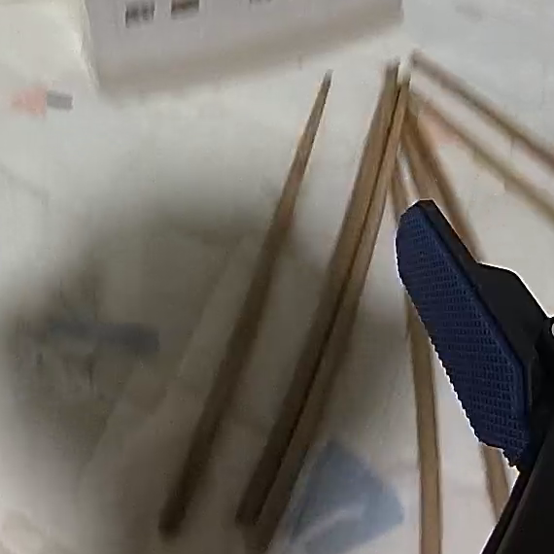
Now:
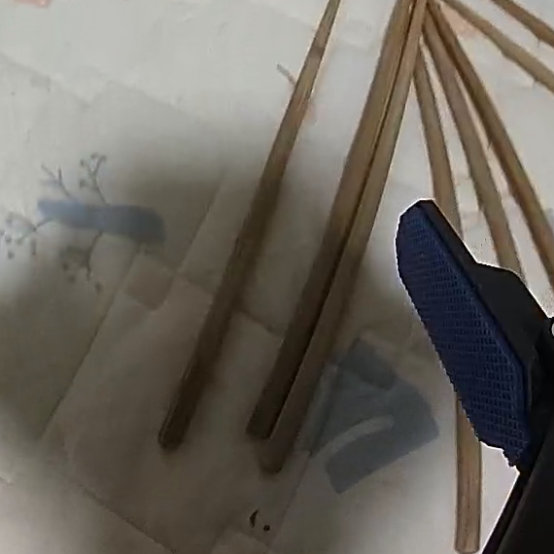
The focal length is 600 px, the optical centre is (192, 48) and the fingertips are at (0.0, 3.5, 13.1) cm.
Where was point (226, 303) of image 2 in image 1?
[218, 403]
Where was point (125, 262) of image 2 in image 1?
[124, 373]
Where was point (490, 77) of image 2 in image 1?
[463, 185]
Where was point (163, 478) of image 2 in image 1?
out of view
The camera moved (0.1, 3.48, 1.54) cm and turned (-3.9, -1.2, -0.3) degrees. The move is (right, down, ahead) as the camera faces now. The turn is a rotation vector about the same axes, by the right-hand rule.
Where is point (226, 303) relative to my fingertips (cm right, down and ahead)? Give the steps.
Same point in image 1: (218, 403)
Lens distortion: too large to triangulate
Depth by eye ≈ 18.3 cm
Right of the camera ≈ 1.1 cm
Down from the camera ≈ 8.3 cm
Offset = (right, down, depth) - fingertips = (1.1, 8.3, 18.3) - (0.0, 3.5, 13.1) = (1.1, 4.8, 5.2) cm
Between the fingers? no
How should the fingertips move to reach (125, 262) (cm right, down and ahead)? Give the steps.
Same point in image 1: (124, 373)
Lens distortion: too large to triangulate
Depth by eye ≈ 19.5 cm
Right of the camera ≈ -2.3 cm
Down from the camera ≈ 7.3 cm
Offset = (right, down, depth) - fingertips = (-2.3, 7.3, 19.5) - (0.0, 3.5, 13.1) = (-2.3, 3.8, 6.4) cm
Between the fingers? no
